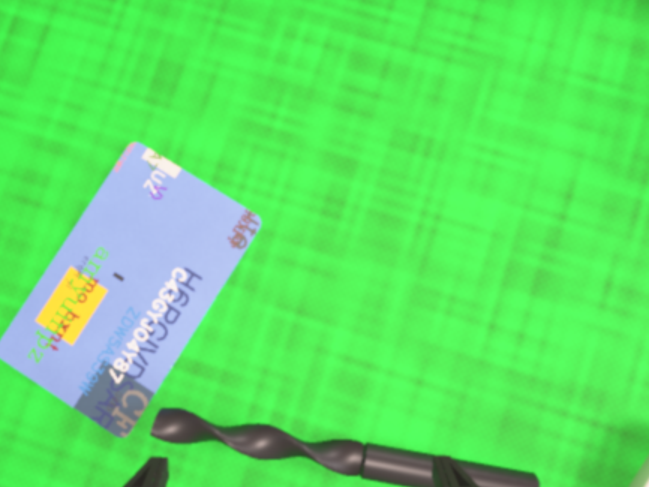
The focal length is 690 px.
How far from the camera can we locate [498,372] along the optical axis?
0.224 metres

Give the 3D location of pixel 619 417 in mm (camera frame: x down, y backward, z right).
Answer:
(55, -221, 93)

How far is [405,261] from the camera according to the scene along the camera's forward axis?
229 mm

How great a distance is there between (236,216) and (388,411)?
3.20 inches

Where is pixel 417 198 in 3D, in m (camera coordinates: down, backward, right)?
(-0.015, -0.231, 0.031)

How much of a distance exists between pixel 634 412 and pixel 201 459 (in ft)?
0.455

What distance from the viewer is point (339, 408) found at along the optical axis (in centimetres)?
22.3

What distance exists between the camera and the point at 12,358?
227 millimetres

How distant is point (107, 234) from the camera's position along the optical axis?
231mm

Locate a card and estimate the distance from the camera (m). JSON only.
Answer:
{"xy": [128, 288], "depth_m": 0.229}

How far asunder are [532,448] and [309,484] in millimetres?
72

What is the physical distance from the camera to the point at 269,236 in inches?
9.09

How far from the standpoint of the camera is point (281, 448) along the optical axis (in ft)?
0.703

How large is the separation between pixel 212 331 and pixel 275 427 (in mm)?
38

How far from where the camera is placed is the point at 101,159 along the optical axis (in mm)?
236
